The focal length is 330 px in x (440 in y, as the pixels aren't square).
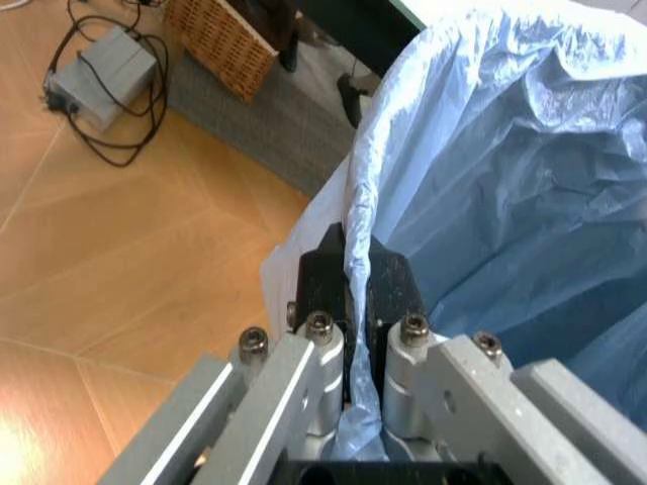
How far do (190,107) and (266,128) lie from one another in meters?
0.230

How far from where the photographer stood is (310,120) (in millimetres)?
1165

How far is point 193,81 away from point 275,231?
1.331ft

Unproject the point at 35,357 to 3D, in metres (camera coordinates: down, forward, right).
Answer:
(0.164, 0.623, -0.547)

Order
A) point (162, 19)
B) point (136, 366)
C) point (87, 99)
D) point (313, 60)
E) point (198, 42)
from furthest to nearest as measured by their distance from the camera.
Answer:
point (313, 60)
point (162, 19)
point (198, 42)
point (87, 99)
point (136, 366)

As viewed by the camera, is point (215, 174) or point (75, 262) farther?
point (215, 174)

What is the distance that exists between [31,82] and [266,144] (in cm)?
59.7

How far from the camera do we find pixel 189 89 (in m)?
0.945

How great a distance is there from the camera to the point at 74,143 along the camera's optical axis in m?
0.802

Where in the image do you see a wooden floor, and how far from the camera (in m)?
(121, 263), 0.763 m

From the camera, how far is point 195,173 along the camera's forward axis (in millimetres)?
958

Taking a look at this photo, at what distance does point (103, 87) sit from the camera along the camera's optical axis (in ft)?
2.749

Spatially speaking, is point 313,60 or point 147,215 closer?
point 147,215

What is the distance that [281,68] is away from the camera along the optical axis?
1.180 metres

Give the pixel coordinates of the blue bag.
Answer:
(504, 172)

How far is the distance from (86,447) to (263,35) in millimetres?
821

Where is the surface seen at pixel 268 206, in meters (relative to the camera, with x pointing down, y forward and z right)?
(-0.090, 1.059, -0.168)

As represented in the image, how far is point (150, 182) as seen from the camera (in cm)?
87.2

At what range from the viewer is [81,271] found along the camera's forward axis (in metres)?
0.714
